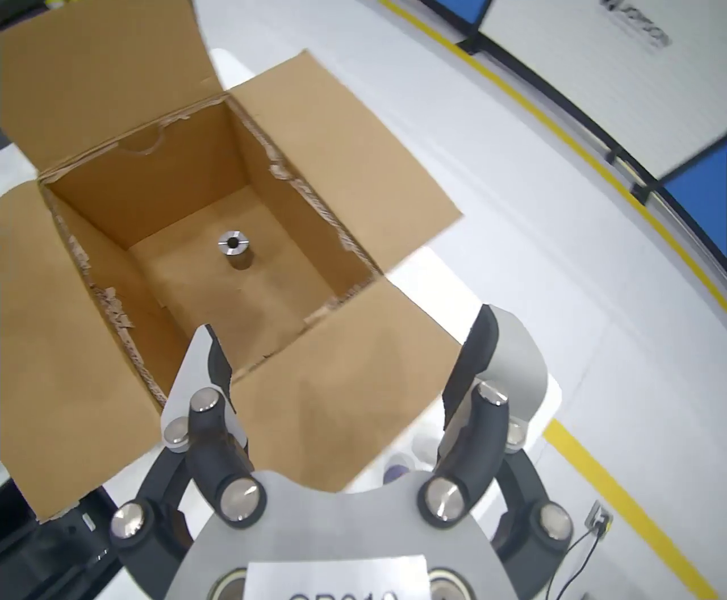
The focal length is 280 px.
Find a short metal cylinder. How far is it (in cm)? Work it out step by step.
Position in the image: (233, 244)
Endpoints: (225, 232), (249, 266)
Size in pixels = sqrt((249 - 225)^2 + (266 - 232)^2) = 42 px
True size: about 6.0 cm
Depth = focal length * true size / size in pixels = 280 * 6.0 / 42 = 40.0 cm
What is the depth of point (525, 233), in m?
1.39
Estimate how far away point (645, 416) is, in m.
1.22
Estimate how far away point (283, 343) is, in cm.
40.9
